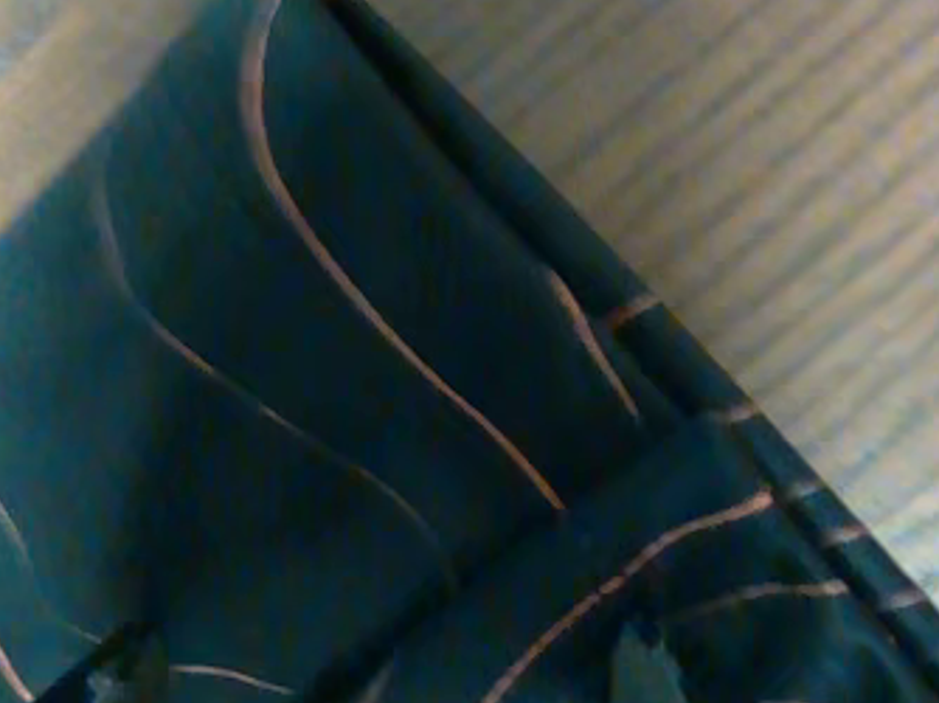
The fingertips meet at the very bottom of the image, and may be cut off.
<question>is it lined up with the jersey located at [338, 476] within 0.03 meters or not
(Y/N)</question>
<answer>Y</answer>
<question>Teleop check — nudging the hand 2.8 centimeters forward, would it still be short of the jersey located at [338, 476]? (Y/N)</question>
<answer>N</answer>
